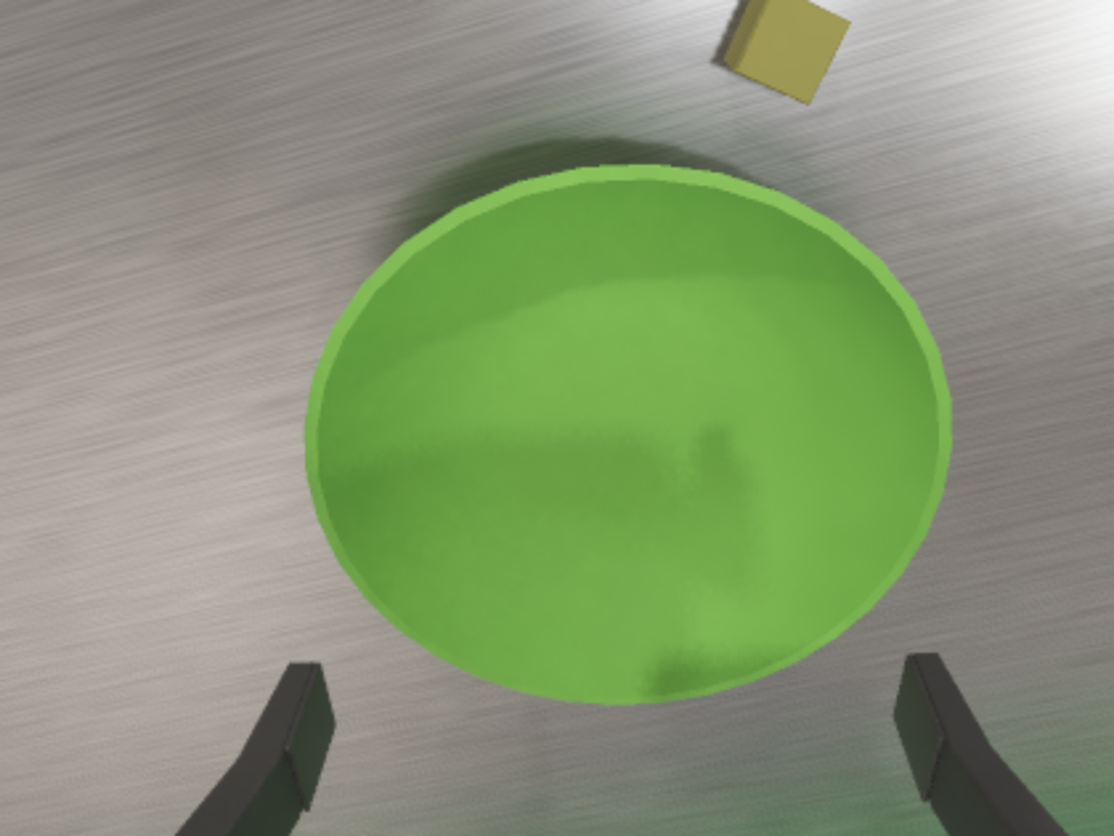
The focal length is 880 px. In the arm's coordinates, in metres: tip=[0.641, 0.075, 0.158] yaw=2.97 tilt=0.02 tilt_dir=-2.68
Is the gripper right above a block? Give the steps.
Block: pixel (786, 41)
Going straight down, the gripper lands at: (604, 376)
Gap right in the image ≈ 0.038 m
Gap up in the image ≈ 0.085 m
Image right, in the arm's axes = (cos(yaw), sin(yaw)) = (cos(2.97), sin(2.97)) = (-0.985, 0.171)
Image up, in the arm's axes = (-sin(yaw), cos(yaw)) = (-0.171, -0.985)
Move = gap right * image right + gap up * image up = 0.038 * (-0.985, 0.171) + 0.085 * (-0.171, -0.985) = (-0.052, -0.077) m
New position = tip + move = (0.641, 0.075) + (-0.052, -0.077) = (0.589, -0.002) m
Length of the move = sqrt((-0.052)^2 + (-0.077)^2) = 0.093 m
Lined up (within 0.02 m)? 0.093 >= 0.02, so no
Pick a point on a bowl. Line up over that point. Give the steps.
Bowl: pixel (627, 433)
Going straight down, the gripper lands at: (604, 376)
Gap right in the image ≈ 0.006 m
Gap up in the image ≈ -0.018 m
Image right, in the arm's axes = (cos(yaw), sin(yaw)) = (cos(2.97), sin(2.97)) = (-0.985, 0.171)
Image up, in the arm's axes = (-sin(yaw), cos(yaw)) = (-0.171, -0.985)
Move = gap right * image right + gap up * image up = 0.006 * (-0.985, 0.171) + (-0.018) * (-0.171, -0.985) = (-0.003, 0.019) m
New position = tip + move = (0.641, 0.075) + (-0.003, 0.019) = (0.638, 0.094) m
Length of the move = sqrt((-0.003)^2 + 0.019^2) = 0.019 m
Lined up before moving (within 0.02 m)? 0.019 < 0.02, so yes
